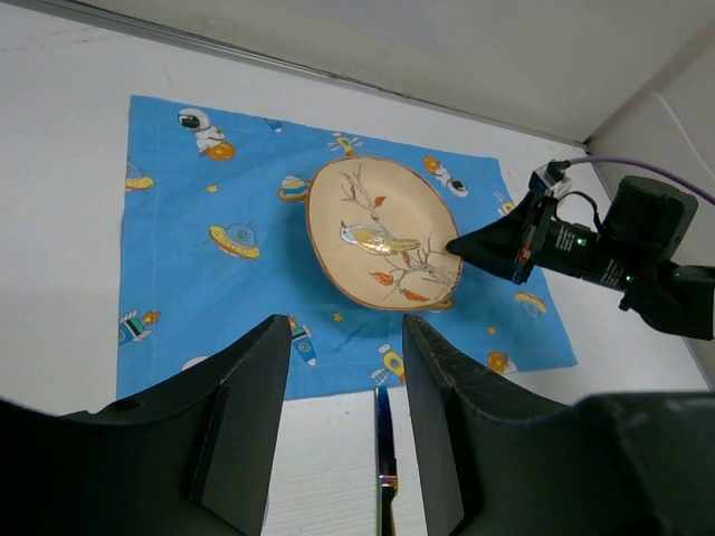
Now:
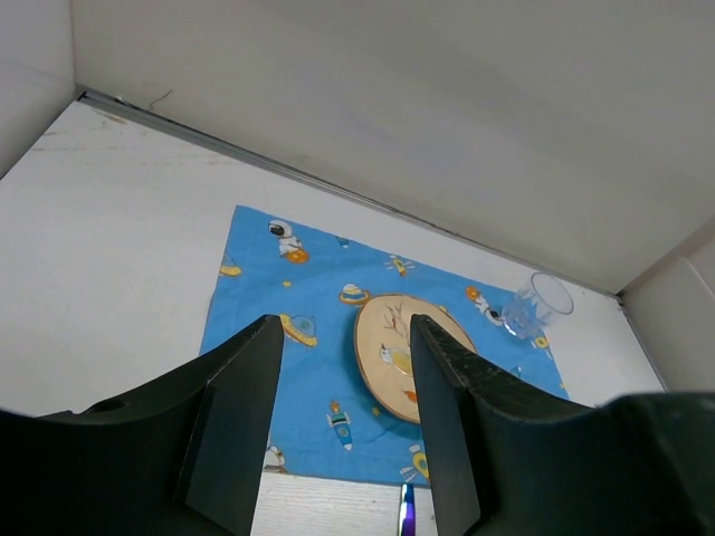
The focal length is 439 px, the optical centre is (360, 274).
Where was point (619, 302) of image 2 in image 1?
[586, 150]
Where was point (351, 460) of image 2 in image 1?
[317, 375]
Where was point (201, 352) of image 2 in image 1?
[121, 289]
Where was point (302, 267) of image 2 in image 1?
[228, 164]
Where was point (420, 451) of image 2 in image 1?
[391, 351]
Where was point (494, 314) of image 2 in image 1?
[457, 184]
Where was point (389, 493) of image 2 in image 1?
[362, 400]
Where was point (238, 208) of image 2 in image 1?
[134, 99]
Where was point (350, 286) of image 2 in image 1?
[290, 179]
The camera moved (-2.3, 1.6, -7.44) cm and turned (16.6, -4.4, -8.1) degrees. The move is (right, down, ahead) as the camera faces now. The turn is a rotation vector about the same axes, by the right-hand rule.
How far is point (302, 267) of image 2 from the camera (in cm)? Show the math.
Same point in image 1: (228, 164)
Lens distortion: small
Without the rotation = (228, 164) rotated by (-16.6, 4.4, 8.1) degrees = (275, 280)
Shift in x = 275 - 302 = -27 px
Pixels from centre = 275 - 360 = -85 px
Depth = (focal length * move right - pixels from centre * move ahead) / shift = (439 * (-2.3) - (-85) * (-7.44)) / (-27) = (-1009.7 - 632.4) / (-27) = -1642.1 / (-27) = 60.8 cm
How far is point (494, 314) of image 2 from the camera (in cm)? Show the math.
Same point in image 1: (457, 184)
Lens distortion: small
Without the rotation = (457, 184) rotated by (-16.6, 4.4, 8.1) degrees = (495, 329)
Shift in y = 329 - 314 = 15 px
Pixels from centre = 329 - 274 = 55 px
Depth = (focal length * move down - pixels from centre * move ahead) / shift = (439 * 1.6 - 55 * (-7.44)) / 15 = (702.4 - (-409.2)) / 15 = 1111.6 / 15 = 74.1 cm
